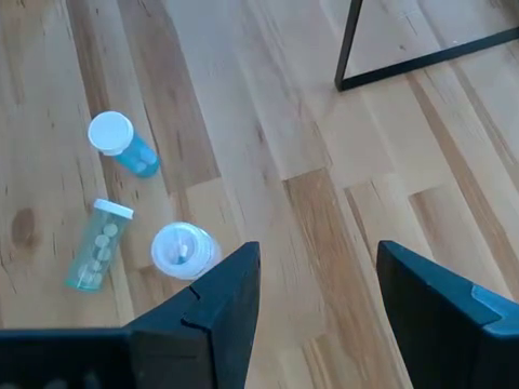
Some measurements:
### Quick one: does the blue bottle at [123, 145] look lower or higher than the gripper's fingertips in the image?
higher

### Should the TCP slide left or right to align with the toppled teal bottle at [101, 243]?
left

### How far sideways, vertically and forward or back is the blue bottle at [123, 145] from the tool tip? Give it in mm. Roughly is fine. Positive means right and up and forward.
[-117, 7, 122]

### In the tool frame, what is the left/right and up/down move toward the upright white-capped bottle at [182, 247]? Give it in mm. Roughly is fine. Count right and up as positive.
[-74, -45]

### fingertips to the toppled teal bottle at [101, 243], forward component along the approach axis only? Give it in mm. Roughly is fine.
126

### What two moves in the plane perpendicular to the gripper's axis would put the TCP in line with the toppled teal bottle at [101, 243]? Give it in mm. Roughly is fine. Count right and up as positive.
[-148, -65]

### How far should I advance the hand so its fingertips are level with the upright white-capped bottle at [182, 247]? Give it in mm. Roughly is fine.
83

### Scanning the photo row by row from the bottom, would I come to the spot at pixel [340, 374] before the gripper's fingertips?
yes

